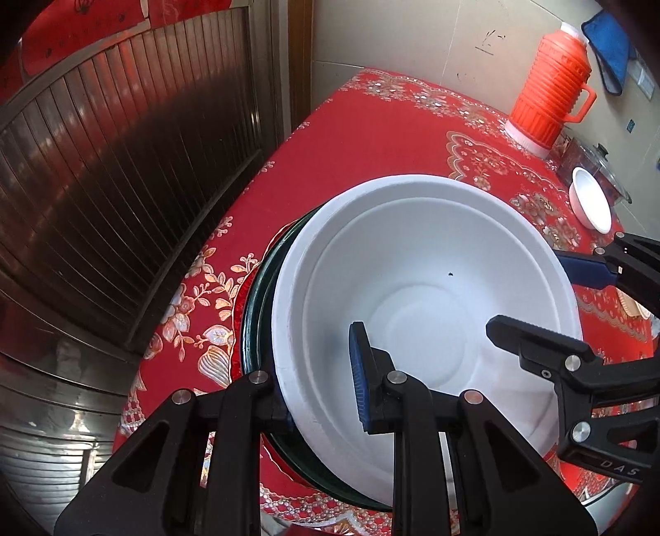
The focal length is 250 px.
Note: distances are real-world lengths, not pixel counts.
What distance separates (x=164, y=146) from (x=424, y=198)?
415mm

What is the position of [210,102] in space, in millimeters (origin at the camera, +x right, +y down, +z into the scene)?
(-226, -325, 379)

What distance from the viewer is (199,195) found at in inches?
18.41

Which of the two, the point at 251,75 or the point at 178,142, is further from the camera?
the point at 251,75

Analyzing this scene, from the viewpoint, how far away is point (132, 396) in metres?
0.14

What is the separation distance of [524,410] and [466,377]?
0.04 m

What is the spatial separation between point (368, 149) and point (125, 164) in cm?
35.1

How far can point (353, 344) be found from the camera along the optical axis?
0.10 meters

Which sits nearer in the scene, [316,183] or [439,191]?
[439,191]

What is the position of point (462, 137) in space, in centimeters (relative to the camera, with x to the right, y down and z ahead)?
(23.0, -22.6, 34.5)

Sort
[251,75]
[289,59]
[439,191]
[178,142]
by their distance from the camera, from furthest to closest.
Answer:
[289,59] → [251,75] → [178,142] → [439,191]

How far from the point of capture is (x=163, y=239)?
1.334 ft

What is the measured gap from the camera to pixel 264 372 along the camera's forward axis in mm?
79

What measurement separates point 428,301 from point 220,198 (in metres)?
0.53

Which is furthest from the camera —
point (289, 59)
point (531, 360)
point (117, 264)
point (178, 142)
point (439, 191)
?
point (289, 59)

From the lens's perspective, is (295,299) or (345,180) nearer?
(295,299)

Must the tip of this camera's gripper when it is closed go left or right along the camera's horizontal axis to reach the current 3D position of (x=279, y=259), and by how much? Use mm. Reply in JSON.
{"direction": "left", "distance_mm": 23}

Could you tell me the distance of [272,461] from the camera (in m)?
0.13

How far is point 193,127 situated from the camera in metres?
0.37

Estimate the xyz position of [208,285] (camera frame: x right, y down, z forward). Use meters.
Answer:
(-0.096, 0.012, 0.192)

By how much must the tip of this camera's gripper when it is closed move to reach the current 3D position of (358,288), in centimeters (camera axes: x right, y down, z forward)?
(1.7, -2.5, 0.2)

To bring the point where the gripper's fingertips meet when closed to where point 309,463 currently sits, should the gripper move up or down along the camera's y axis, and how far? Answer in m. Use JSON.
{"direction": "down", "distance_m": 0.041}

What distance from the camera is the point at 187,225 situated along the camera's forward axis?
0.47m

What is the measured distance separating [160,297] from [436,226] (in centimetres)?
49.6

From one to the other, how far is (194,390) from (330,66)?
800mm

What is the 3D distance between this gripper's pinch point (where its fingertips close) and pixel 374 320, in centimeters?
2.9

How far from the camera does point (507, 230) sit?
117mm
